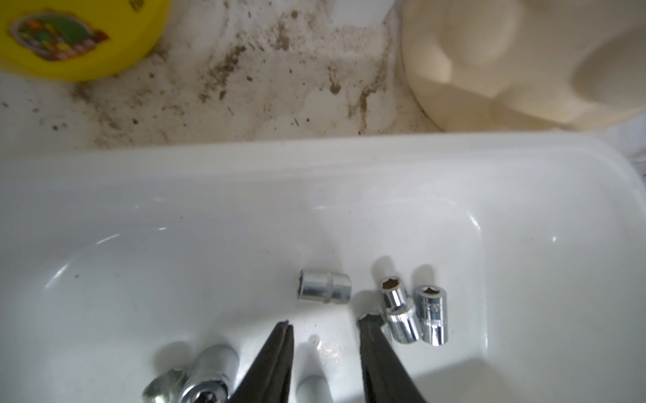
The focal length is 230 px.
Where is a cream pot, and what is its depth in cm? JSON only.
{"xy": [490, 69], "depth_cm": 7.4}
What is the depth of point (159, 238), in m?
0.098
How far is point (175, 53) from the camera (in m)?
0.088
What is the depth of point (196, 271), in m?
0.102
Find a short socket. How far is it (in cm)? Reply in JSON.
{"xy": [323, 286], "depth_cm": 11.6}
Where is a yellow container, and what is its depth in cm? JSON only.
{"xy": [69, 37], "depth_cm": 5.8}
